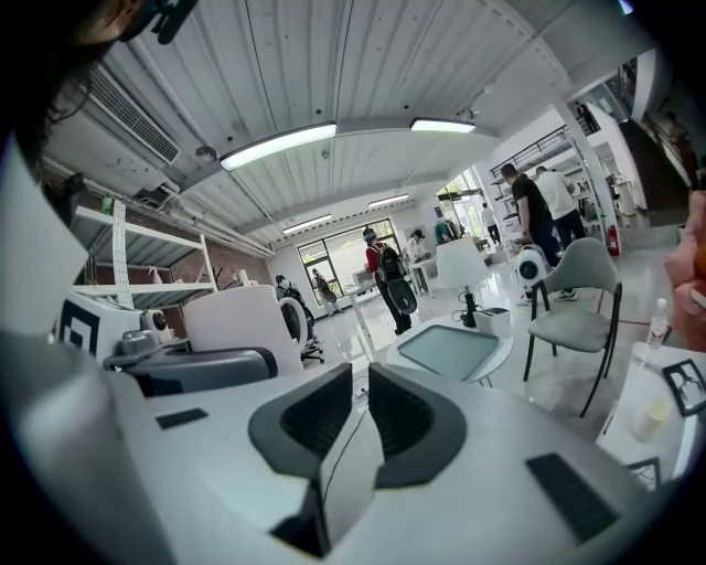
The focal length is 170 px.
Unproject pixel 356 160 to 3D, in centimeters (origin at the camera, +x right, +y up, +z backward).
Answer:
(-1.4, 209.4, -252.0)

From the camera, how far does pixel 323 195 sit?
10.992 feet

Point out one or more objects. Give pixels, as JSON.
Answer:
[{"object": "cup", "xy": [237, 318]}]

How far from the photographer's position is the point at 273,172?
2.074 metres

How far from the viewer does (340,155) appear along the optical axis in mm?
2256

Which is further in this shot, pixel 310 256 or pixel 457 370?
pixel 310 256

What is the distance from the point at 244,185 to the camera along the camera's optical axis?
6.444 feet

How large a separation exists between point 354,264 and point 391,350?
4.015 meters

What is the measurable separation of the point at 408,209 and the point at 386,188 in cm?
144.9

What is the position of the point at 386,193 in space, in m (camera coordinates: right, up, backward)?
(0.766, 2.320, -4.079)

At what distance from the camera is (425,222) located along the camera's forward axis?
481.6 centimetres

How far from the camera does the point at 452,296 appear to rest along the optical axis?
2.880 m

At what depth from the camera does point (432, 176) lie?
12.465 ft

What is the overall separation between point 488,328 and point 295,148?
2.663m

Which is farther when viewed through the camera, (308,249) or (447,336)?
(308,249)

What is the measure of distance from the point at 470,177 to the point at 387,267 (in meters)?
5.989

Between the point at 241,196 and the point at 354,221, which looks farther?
the point at 354,221

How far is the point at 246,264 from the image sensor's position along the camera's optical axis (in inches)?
138.54
